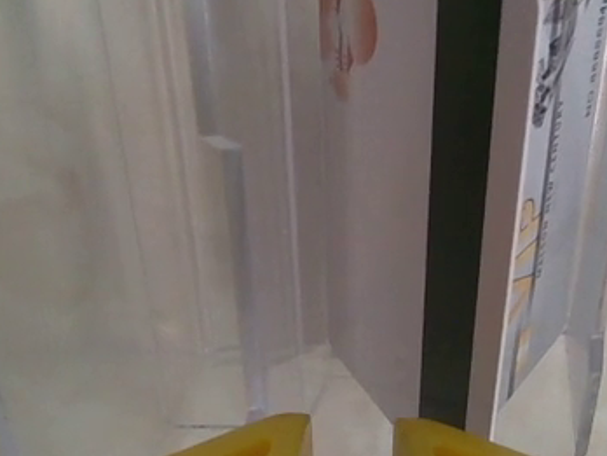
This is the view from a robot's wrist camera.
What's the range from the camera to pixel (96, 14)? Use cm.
About 13.3 centimeters from the camera.

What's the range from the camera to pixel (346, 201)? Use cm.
About 14.1 centimeters from the camera.

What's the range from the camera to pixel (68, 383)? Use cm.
About 17.7 centimeters from the camera.

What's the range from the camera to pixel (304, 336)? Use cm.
About 17.3 centimeters from the camera.

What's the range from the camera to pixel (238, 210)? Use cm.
About 15.5 centimeters from the camera.

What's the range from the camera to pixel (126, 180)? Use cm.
About 15.0 centimeters from the camera.

